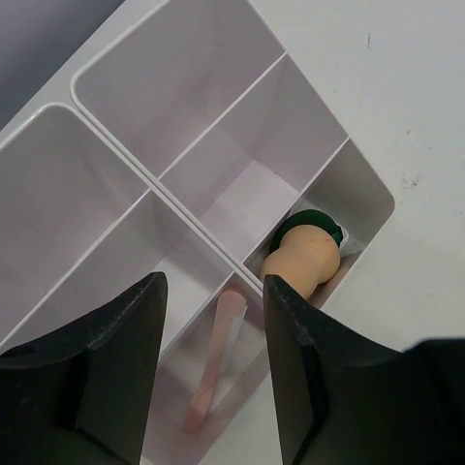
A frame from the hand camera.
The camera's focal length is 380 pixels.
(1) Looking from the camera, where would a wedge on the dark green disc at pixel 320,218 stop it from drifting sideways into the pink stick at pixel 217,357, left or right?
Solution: left
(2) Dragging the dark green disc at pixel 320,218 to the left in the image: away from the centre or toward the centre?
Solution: toward the centre
